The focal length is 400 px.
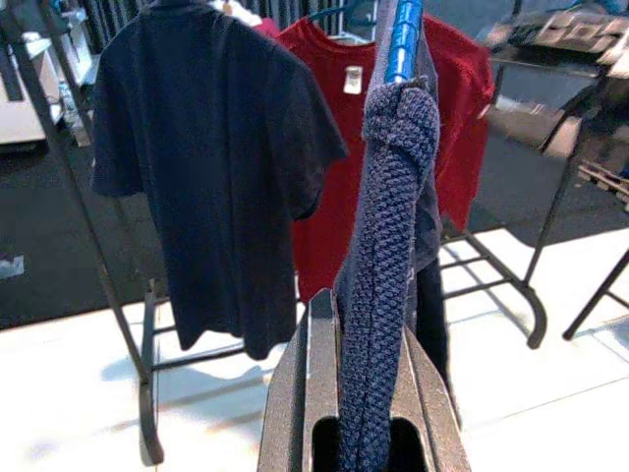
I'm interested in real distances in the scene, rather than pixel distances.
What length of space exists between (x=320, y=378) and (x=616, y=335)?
1.39 meters

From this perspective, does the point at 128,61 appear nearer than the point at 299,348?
No

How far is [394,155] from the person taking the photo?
71 millimetres

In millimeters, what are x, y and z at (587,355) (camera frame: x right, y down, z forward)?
(737, 329, 1064)

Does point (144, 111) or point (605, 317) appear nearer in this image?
point (144, 111)

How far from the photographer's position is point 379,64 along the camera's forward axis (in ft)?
0.36

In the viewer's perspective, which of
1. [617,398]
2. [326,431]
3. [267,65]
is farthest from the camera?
[617,398]

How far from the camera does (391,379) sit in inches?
2.66

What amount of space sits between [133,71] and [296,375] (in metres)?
0.62

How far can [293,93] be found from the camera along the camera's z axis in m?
0.49

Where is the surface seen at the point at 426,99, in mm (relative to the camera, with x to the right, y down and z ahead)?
(20, -24, 72)

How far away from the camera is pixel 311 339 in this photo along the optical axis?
8.2 cm

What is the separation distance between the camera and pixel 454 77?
0.60 m

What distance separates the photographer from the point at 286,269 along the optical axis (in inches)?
27.07

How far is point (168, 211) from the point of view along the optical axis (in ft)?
2.13

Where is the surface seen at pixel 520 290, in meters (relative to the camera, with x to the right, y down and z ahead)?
(0.564, 0.155, 1.085)

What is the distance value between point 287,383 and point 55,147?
1.933 feet

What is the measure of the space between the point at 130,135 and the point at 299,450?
0.68 meters

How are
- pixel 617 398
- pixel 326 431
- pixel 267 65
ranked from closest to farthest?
1. pixel 326 431
2. pixel 267 65
3. pixel 617 398

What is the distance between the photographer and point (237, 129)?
20.83 inches

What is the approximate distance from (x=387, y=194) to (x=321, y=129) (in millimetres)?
468

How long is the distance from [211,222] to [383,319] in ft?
1.97
